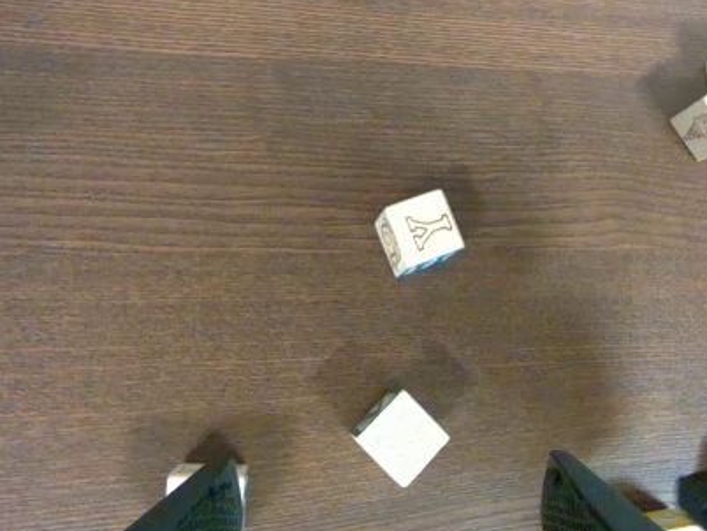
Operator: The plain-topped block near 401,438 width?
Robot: About 3.4 cm
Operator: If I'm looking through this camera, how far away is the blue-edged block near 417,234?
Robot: About 26.6 cm
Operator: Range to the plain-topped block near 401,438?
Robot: About 24.9 cm
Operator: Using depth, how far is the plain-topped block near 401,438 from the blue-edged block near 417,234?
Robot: About 9.2 cm
